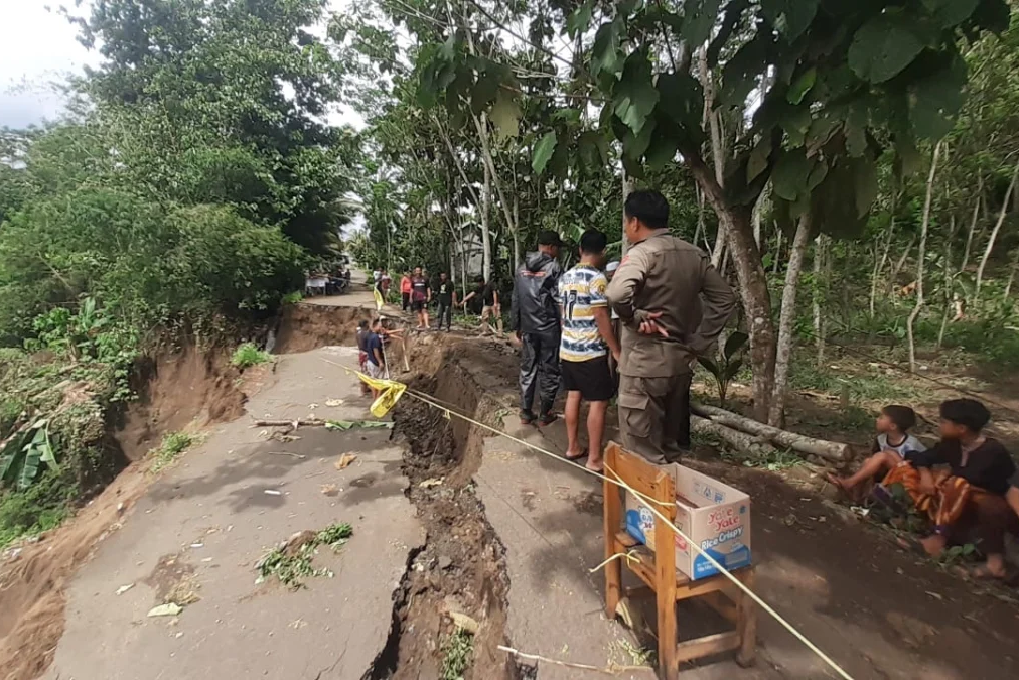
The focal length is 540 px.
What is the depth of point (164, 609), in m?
3.664
